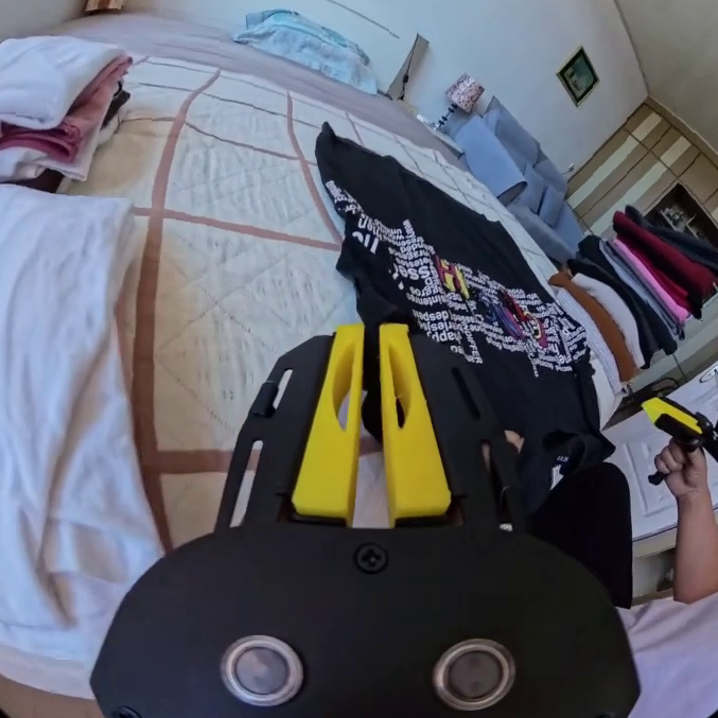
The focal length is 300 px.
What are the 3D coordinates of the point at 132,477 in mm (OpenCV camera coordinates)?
(-93, 51, 96)

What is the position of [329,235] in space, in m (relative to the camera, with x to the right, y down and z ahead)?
(-0.033, -0.136, 0.312)

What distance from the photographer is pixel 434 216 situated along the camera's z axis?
50.4 cm

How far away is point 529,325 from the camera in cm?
48.4

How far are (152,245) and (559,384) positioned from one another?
0.58 meters

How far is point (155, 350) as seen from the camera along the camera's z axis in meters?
0.16

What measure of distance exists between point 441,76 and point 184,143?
100.45 inches

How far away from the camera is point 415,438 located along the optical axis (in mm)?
79

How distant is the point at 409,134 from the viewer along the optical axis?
0.98 m

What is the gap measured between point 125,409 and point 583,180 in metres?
4.83

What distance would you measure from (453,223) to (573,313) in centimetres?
46.6

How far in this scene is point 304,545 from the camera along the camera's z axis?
5.2 centimetres

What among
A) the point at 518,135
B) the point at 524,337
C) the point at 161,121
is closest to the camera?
the point at 161,121

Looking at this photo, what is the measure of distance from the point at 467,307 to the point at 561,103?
3.57 metres

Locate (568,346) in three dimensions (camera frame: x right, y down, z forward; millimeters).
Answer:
(446, -19, 540)

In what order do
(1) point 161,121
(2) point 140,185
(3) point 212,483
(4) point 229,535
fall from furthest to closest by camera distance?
(1) point 161,121
(2) point 140,185
(3) point 212,483
(4) point 229,535

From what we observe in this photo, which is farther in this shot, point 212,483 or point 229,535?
point 212,483

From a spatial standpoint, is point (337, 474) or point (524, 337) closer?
point (337, 474)

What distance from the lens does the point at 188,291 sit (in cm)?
19.0

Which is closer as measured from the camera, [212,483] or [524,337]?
[212,483]

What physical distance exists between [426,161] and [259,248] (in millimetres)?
837

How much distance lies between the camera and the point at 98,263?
0.11 m

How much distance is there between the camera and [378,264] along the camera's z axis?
29.7cm
